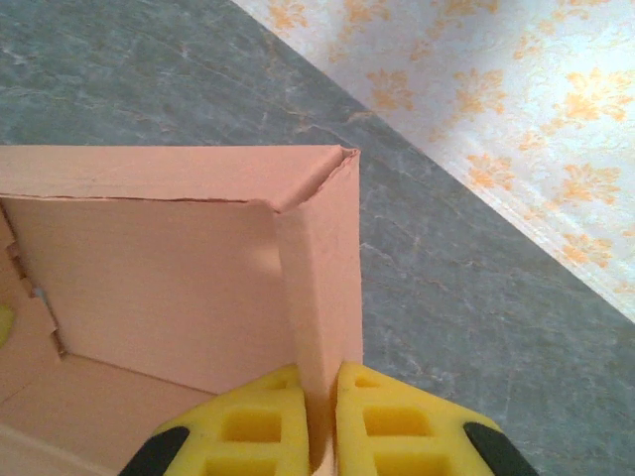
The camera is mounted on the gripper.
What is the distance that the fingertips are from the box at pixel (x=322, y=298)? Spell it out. Three centimetres.
